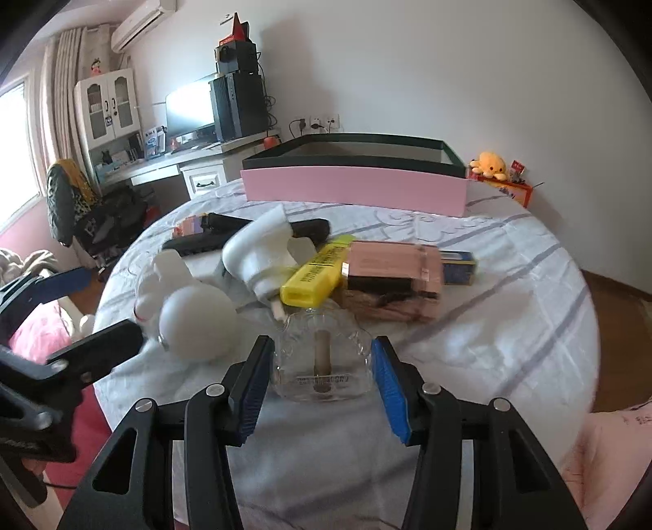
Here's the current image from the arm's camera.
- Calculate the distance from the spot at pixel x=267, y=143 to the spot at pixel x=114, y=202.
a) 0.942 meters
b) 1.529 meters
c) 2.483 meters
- b)
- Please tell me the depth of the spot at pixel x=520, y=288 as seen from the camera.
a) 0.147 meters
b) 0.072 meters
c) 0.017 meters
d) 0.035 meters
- a)
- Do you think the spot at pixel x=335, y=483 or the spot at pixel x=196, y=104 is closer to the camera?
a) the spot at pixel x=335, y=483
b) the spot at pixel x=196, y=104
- a)
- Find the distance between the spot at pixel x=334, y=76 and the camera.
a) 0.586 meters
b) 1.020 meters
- b)
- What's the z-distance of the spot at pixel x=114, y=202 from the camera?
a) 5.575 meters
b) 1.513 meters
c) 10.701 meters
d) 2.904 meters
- b)
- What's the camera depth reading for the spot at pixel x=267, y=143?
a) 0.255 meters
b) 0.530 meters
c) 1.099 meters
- c)
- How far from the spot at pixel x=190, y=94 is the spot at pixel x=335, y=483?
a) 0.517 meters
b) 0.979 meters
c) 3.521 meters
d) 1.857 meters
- d)
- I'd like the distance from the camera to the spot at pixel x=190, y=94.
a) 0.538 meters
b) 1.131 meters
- b)
